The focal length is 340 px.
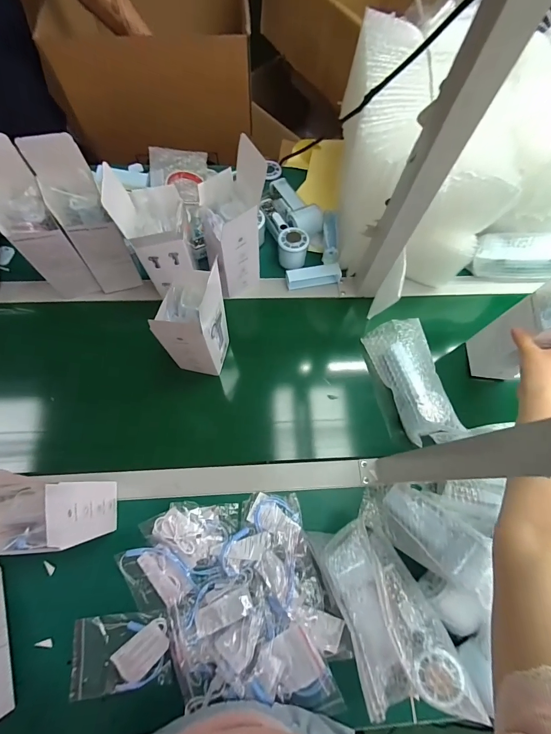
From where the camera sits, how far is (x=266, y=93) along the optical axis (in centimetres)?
137.2

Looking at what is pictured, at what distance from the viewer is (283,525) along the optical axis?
50.4cm

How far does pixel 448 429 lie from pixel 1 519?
1.931 feet

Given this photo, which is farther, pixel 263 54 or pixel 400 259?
pixel 263 54

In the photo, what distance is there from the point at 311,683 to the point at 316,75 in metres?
1.51

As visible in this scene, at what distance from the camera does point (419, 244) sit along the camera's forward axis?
580mm

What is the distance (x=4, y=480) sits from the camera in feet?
1.18

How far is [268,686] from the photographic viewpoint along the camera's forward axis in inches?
17.15

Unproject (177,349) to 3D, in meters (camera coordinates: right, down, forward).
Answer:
(-0.143, -0.026, 0.498)

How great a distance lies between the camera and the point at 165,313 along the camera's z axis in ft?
1.55

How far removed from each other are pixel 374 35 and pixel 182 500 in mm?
741

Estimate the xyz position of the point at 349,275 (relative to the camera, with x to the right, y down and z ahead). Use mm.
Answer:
(143, -178, 655)

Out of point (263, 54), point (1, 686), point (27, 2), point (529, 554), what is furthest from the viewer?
point (263, 54)

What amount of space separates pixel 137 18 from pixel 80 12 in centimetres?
15.4

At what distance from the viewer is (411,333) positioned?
1.888ft

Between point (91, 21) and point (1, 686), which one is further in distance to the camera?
point (91, 21)

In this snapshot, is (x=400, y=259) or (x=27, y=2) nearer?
(x=400, y=259)

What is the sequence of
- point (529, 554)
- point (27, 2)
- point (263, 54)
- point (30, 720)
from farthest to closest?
point (263, 54)
point (27, 2)
point (30, 720)
point (529, 554)

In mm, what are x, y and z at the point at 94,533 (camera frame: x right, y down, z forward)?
(-232, 213, 434)

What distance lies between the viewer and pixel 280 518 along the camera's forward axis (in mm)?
509

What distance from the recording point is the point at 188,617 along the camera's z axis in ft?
1.52

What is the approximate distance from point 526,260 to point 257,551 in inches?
28.02

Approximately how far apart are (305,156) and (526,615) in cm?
85.4
